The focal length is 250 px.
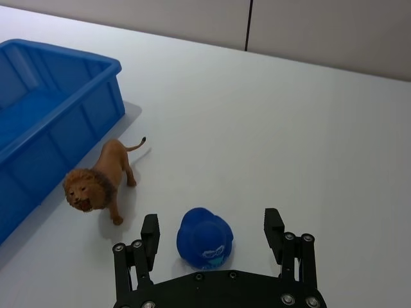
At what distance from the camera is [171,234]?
230 mm

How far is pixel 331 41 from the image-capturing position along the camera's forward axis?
16.00 inches

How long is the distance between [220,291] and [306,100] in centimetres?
31.9

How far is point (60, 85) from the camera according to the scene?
356 mm

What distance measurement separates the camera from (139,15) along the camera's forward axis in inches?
19.80

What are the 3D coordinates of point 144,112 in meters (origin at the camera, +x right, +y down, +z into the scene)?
(-0.081, -0.057, 0.345)

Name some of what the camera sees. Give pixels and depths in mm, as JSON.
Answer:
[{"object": "blue round toy", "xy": [204, 240], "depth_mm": 190}]

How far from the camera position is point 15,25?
0.535m

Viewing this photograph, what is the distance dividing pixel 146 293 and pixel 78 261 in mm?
140

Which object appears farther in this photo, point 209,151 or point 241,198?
point 209,151

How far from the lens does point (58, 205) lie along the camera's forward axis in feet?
0.818

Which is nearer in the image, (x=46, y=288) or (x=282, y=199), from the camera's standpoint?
(x=46, y=288)

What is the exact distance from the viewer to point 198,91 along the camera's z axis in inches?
14.81

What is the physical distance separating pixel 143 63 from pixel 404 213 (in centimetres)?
41.4

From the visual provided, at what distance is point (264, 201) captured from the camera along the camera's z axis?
0.830ft

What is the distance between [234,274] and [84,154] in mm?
240

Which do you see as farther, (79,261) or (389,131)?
(389,131)

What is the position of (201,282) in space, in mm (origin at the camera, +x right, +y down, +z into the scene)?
(-1, 55, 108)
